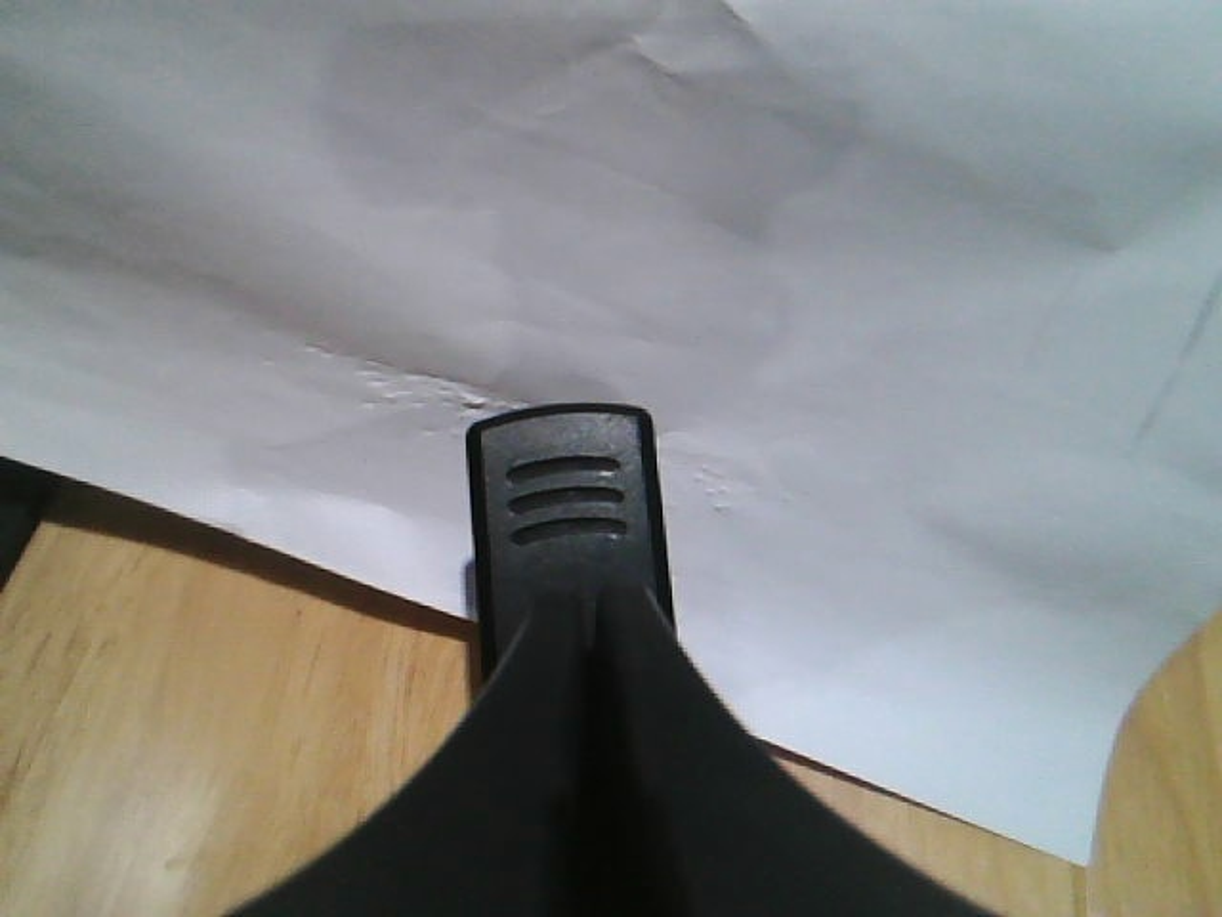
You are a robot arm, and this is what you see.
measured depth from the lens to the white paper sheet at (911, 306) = 26.7 centimeters
